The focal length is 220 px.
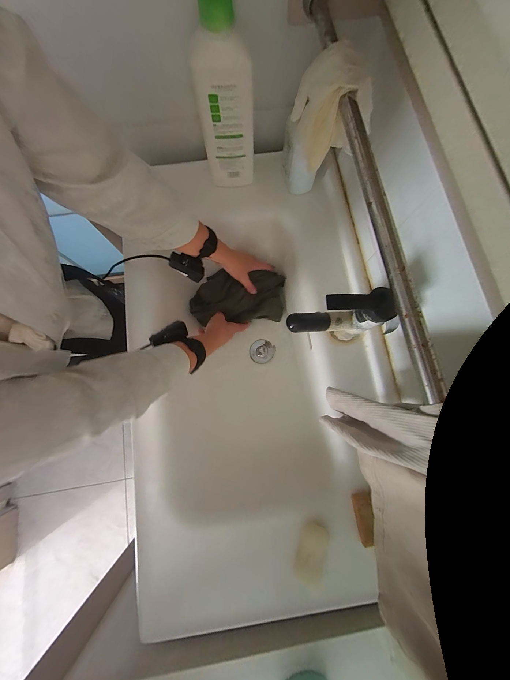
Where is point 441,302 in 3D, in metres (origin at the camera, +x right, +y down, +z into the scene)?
(0.246, -0.050, 0.295)

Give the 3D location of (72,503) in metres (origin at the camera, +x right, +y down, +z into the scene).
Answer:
(-0.961, 0.861, 1.175)

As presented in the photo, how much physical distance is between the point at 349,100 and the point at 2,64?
11.97 inches

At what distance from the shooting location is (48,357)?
247 mm

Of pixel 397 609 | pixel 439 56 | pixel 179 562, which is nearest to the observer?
pixel 439 56

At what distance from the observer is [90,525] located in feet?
3.76

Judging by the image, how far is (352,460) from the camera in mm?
405

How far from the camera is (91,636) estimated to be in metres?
0.41

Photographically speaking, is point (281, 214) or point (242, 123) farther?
point (281, 214)

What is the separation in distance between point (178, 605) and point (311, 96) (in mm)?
749

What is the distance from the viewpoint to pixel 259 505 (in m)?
0.42

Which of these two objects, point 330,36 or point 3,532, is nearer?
point 330,36

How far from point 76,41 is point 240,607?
945 millimetres

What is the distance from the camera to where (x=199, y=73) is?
1.092 feet

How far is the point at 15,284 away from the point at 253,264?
16.89 inches

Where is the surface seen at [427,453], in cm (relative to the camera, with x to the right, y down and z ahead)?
(13.9, 9.1, 18.0)

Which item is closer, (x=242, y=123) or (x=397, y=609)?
(x=397, y=609)

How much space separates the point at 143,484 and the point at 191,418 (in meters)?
0.15

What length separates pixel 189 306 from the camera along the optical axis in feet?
1.79

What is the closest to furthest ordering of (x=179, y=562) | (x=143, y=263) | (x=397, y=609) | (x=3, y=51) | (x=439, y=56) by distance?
(x=439, y=56), (x=3, y=51), (x=397, y=609), (x=179, y=562), (x=143, y=263)

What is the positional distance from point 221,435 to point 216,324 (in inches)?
10.05

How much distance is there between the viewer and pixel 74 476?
3.773 ft

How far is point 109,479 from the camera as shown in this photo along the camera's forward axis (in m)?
1.15
